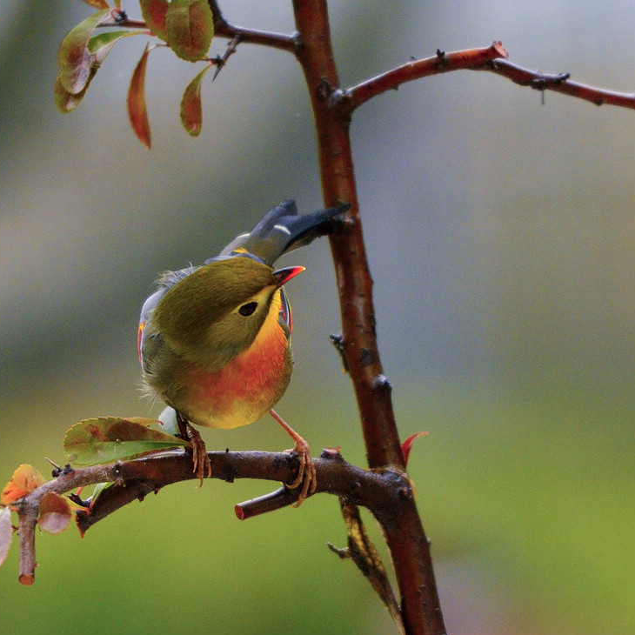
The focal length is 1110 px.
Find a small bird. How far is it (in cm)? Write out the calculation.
Location: (229, 336)
Endpoints: (196, 474), (286, 199)
Size in pixels = √((286 - 196)² + (474 - 199)²) = 289 px
Real size ≈ 9.6 cm
Depth = focal length × real size / size in pixels = 1110 × 9.6 / 289 = 36.9 cm
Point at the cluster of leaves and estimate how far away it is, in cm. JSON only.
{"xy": [21, 486], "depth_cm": 29.4}
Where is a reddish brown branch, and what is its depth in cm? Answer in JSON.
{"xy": [555, 86], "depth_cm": 32.3}
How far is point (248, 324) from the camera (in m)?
0.368
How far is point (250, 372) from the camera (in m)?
0.373
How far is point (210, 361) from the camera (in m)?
0.368
